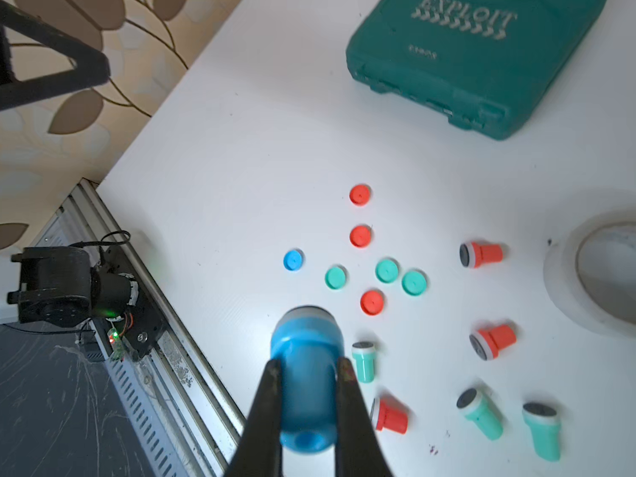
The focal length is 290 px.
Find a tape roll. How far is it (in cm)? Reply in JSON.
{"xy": [624, 272], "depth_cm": 26.4}
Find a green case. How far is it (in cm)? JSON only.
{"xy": [466, 40], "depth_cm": 33.4}
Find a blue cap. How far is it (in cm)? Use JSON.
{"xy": [293, 258], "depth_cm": 38.7}
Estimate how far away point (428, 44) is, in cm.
35.0
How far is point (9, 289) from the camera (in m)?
0.329
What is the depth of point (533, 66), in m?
0.300
